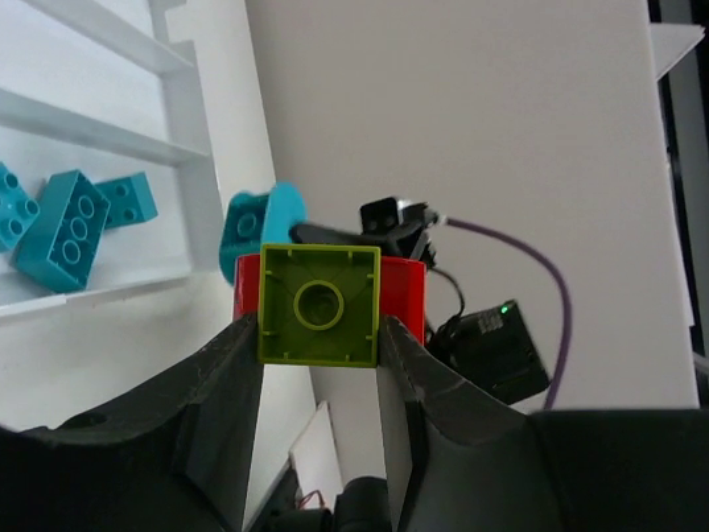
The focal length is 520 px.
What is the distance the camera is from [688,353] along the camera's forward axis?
0.733 m

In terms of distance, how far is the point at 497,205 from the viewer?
749mm

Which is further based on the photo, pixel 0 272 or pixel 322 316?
pixel 0 272

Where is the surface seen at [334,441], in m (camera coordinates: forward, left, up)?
(0.826, 0.032, -0.282)

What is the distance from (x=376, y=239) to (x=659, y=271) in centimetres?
55.8

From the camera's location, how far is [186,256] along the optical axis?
1.476 ft

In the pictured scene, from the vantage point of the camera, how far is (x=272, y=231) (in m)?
0.281

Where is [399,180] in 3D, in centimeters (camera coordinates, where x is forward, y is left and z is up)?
(76.6, -6.6, 12.7)

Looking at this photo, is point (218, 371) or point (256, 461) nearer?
point (218, 371)

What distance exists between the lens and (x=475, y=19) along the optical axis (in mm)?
730

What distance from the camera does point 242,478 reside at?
114 mm

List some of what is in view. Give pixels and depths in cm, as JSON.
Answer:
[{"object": "lime-green brick", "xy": [318, 302], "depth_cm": 14.2}]

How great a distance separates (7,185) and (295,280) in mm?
182

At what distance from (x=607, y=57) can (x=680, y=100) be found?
3.503m

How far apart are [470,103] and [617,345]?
0.406 m

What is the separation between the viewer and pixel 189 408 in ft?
0.260

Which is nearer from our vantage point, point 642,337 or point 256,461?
point 256,461

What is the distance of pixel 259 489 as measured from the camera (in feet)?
1.743
